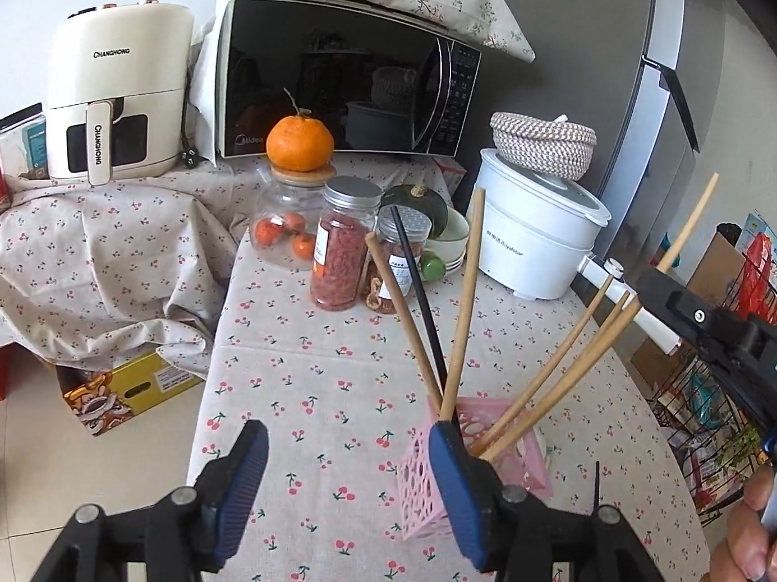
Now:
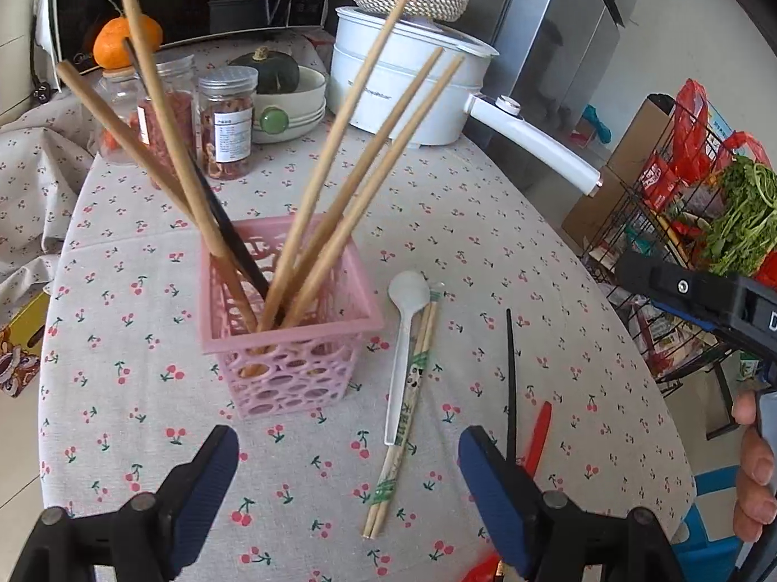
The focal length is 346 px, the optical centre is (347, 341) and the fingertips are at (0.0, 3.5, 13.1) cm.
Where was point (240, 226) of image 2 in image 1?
[456, 402]
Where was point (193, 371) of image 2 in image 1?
[364, 495]
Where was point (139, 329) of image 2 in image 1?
[311, 447]
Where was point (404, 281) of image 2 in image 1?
[529, 437]
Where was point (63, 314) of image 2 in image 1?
[226, 411]
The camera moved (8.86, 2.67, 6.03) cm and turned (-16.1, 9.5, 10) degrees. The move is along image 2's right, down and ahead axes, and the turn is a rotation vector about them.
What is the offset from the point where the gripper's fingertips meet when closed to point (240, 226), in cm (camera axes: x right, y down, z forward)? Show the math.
Same point in image 1: (456, 402)
Lens distortion: too large to triangulate
Depth ≈ 16.3 cm
Right of the camera ≈ -5.4 cm
Down from the camera ≈ -5.8 cm
From the fingertips = (right, down, depth) − fingertips = (-5.4, -5.8, 16.3) − (0.0, 3.5, 13.1) = (-5.4, -9.3, 3.2) cm
Would the fingertips close on that exact spot? no
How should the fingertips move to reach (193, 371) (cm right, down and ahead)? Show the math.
Same point in image 1: (364, 495)
Lens distortion: too large to triangulate
Depth ≈ 22.0 cm
Right of the camera ≈ -10.5 cm
Down from the camera ≈ 2.1 cm
From the fingertips = (right, down, depth) − fingertips = (-10.5, 2.1, 22.0) − (0.0, 3.5, 13.1) = (-10.5, -1.4, 8.9) cm
Would the fingertips close on that exact spot? no
